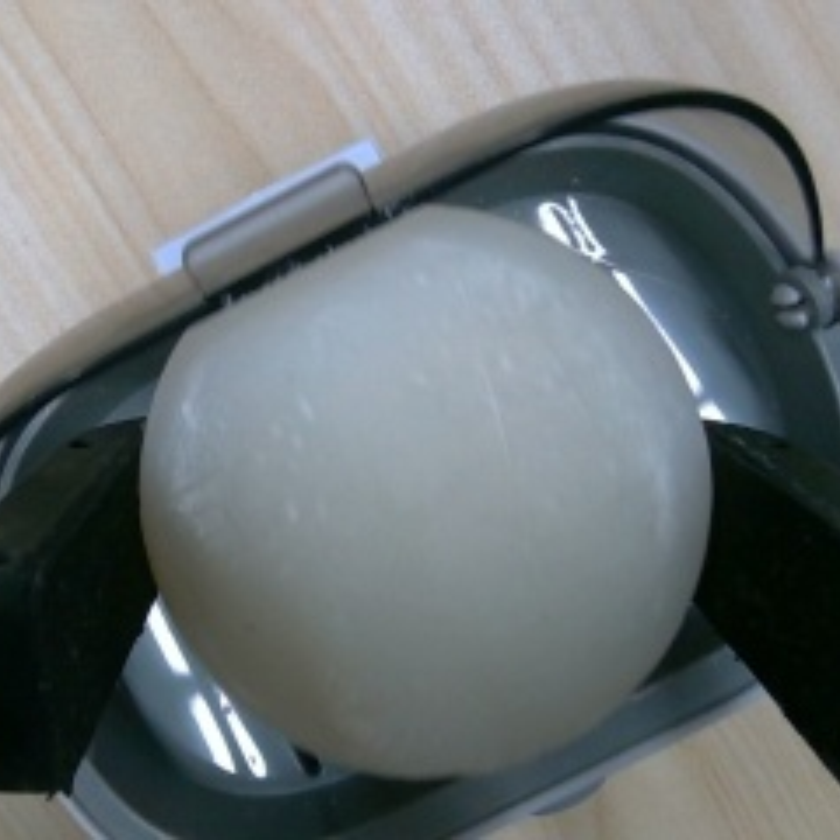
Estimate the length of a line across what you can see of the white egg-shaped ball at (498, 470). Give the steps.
Real size: about 5.8 cm
Edges: (187, 639), (676, 374)
Size in the image = sqrt((676 - 187)^2 + (639 - 374)^2) = 556 px
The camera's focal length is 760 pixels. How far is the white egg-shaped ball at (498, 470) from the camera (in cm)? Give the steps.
Distance = focal length * real size / size in the image = 760 * 5.8 / 556 = 7.9 cm
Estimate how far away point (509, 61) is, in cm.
14.0
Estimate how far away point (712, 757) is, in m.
0.162
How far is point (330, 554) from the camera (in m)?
0.074
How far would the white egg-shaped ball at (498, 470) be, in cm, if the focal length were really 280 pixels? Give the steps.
Distance = focal length * real size / size in the image = 280 * 5.8 / 556 = 2.9 cm
